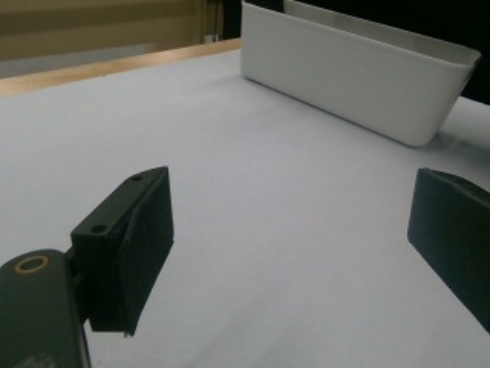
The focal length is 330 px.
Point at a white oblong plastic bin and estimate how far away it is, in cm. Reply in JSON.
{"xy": [377, 72], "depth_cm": 34.4}
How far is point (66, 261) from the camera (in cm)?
6.6
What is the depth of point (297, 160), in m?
0.316
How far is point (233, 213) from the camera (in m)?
0.247
